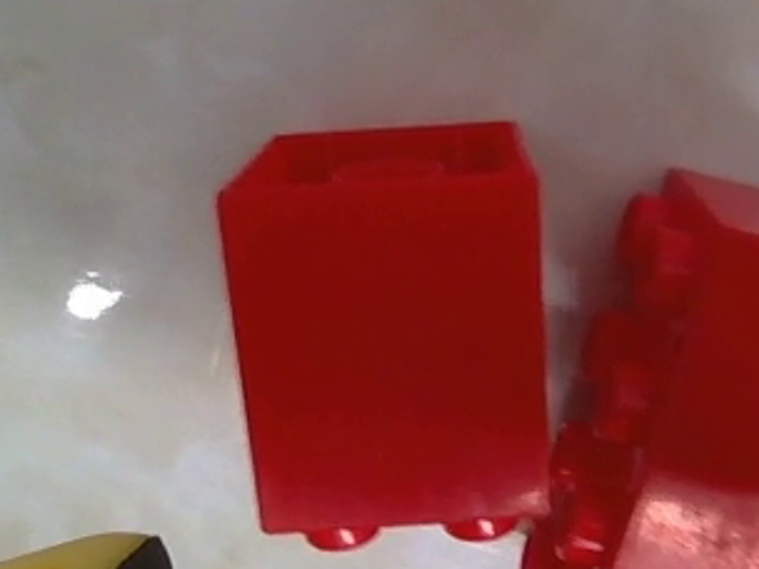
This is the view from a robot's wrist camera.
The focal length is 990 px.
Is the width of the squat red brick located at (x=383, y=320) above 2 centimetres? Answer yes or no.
Yes
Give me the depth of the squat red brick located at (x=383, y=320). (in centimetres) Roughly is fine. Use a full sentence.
From the viewpoint of this photo, the squat red brick located at (x=383, y=320) is 10 centimetres away.
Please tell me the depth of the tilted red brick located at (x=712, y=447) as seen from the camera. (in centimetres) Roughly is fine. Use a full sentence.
Along the camera's viewing axis, the tilted red brick located at (x=712, y=447) is 11 centimetres out.
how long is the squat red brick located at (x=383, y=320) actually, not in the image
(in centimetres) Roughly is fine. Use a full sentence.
Measured end to end, the squat red brick located at (x=383, y=320) is approximately 5 centimetres.
